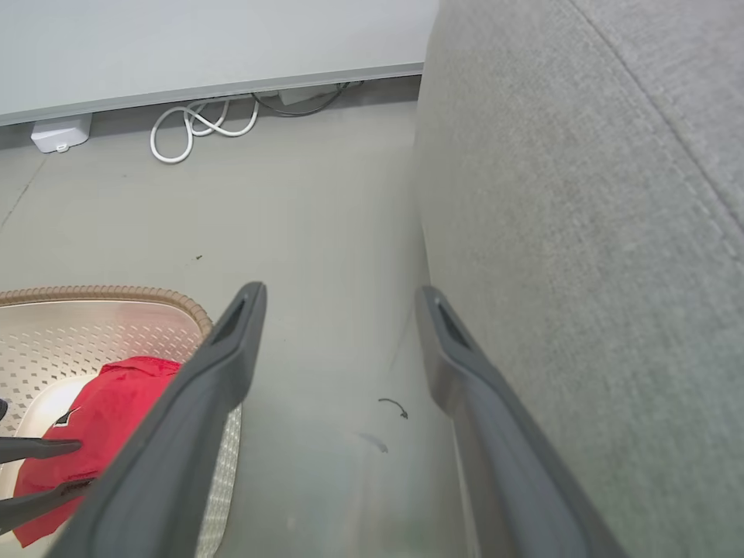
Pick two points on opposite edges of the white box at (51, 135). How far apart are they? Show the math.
True size: about 9.9 cm
Opposite edges: (31, 139), (89, 130)
Size in pixels = sqrt((89 - 31)^2 + (139 - 130)^2) = 59 px
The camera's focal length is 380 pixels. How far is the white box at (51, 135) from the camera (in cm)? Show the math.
Depth = focal length * true size / size in pixels = 380 * 9.9 / 59 = 63.8 cm
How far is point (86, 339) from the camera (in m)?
0.359
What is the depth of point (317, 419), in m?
0.390
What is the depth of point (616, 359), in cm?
10.6
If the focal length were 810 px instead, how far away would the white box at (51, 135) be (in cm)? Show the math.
Depth = focal length * true size / size in pixels = 810 * 9.9 / 59 = 135.9 cm
